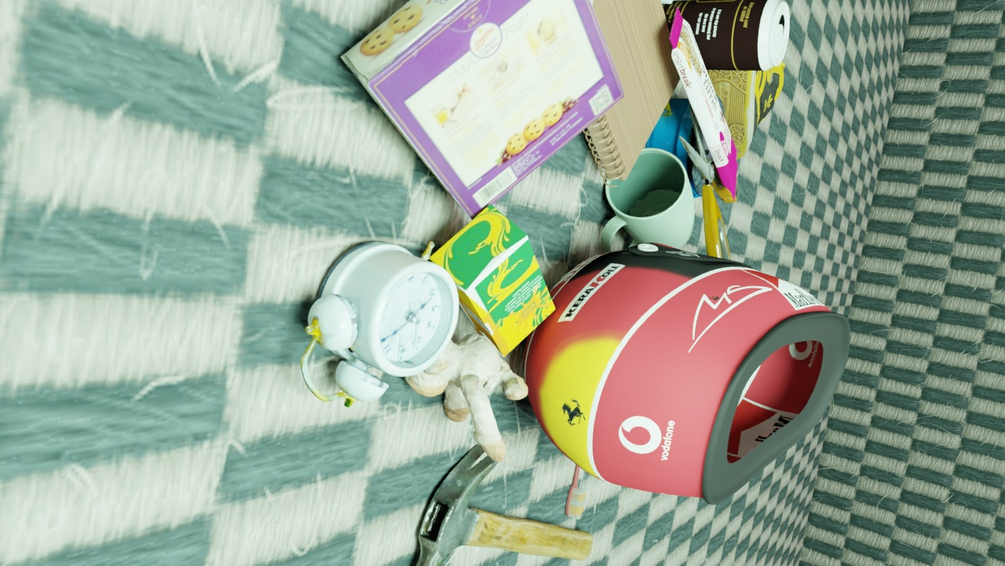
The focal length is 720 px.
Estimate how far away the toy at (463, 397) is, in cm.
53.1
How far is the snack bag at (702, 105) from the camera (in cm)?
74.6
